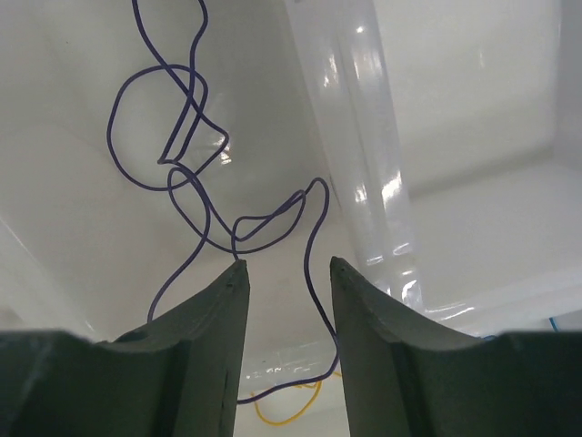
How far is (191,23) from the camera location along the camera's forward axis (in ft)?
0.491

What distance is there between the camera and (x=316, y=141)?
0.570ft

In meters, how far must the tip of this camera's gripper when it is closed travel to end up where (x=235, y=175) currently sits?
0.061

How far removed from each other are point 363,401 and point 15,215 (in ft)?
0.650

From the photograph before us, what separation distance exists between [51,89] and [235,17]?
9.0cm

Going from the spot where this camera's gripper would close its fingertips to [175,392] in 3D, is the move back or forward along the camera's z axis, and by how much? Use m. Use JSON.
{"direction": "back", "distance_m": 0.092}

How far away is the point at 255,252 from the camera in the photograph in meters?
0.202

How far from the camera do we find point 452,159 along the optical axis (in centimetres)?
18.5

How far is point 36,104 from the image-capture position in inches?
6.30

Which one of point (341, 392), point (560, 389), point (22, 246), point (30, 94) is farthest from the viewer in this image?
point (341, 392)

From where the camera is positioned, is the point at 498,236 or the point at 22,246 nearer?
the point at 498,236

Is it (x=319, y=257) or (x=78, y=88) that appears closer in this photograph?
(x=78, y=88)

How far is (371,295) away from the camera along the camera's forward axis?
0.329ft

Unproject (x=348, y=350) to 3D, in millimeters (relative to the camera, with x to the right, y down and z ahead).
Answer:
(17, 38, 108)

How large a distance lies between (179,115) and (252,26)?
52 mm

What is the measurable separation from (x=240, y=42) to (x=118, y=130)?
0.236 feet

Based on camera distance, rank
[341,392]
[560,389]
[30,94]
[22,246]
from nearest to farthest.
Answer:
[560,389] → [30,94] → [22,246] → [341,392]

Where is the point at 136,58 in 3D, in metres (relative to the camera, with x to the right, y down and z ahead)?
(-0.069, -0.073, 0.155)

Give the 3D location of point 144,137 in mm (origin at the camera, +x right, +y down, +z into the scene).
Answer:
(-72, -42, 172)

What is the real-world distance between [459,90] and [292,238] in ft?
0.366

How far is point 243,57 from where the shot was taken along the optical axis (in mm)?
156

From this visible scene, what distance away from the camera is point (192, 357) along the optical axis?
0.066 meters

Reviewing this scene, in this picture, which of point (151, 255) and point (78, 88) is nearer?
point (78, 88)

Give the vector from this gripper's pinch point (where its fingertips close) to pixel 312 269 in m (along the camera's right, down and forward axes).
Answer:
(0.013, 0.008, 0.052)

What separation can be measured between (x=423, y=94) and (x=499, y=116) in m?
0.042

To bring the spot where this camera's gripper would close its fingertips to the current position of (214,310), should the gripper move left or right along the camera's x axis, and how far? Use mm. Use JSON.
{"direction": "left", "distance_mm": 18}

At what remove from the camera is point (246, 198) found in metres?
0.190
